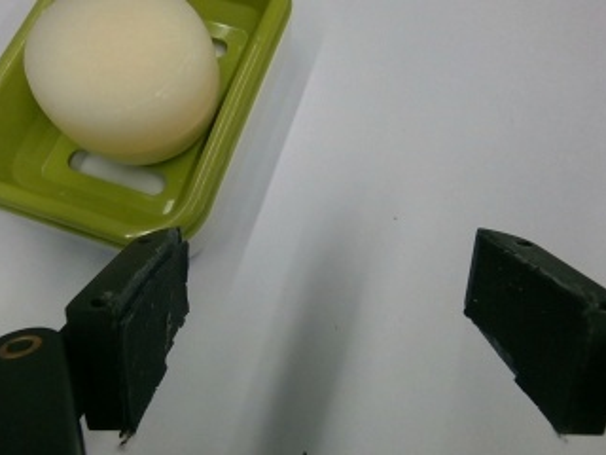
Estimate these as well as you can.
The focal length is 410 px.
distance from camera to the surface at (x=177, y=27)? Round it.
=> ~0.14 m.
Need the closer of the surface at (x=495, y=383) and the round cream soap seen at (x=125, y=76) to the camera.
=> The round cream soap seen at (x=125, y=76).
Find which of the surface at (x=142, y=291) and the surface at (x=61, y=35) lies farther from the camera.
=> The surface at (x=61, y=35).
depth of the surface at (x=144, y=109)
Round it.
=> ~0.14 m.
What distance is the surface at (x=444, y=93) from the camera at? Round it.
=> ~0.20 m.
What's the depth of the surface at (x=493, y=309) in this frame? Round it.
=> ~0.09 m.
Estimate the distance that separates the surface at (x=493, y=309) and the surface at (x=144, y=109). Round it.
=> ~0.12 m.
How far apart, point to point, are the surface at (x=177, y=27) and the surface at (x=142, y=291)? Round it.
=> ~0.11 m.
